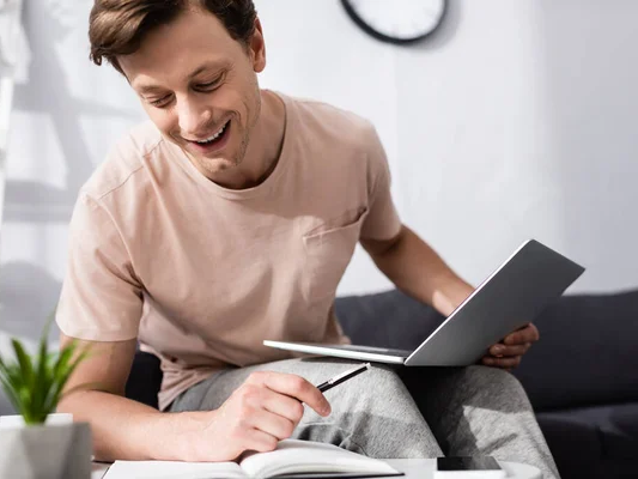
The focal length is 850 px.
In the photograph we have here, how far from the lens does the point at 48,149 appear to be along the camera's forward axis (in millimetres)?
2579

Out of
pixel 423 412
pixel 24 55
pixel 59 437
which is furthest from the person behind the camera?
pixel 24 55

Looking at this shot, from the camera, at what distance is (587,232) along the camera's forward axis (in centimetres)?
300

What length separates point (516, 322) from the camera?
1.44 metres

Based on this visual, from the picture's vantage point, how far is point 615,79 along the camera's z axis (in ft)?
10.0

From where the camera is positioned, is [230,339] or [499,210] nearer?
[230,339]

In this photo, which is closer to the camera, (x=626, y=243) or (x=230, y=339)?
(x=230, y=339)

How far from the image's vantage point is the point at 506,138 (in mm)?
2940

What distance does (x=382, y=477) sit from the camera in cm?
93

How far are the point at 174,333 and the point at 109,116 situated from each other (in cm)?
130

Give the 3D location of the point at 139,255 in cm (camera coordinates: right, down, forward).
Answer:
(-30, 3, 141)

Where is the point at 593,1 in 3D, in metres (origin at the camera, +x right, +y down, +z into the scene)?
(0.97, -0.84, 3.04)

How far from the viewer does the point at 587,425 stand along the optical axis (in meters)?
2.08

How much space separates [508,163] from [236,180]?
5.40ft

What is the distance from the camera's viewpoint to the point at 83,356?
2.64 feet

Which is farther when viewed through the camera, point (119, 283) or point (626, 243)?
point (626, 243)

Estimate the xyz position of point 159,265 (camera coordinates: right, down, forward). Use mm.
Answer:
(-268, 43, 1436)

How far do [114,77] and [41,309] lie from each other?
75cm

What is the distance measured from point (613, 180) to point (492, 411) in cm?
201

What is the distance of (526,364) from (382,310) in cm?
44

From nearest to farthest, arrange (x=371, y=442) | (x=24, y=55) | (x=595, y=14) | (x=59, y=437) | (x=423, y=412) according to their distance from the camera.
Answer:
(x=59, y=437) < (x=371, y=442) < (x=423, y=412) < (x=24, y=55) < (x=595, y=14)

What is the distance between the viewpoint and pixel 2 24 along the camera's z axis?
2.53 m

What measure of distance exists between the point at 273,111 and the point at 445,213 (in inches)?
56.0
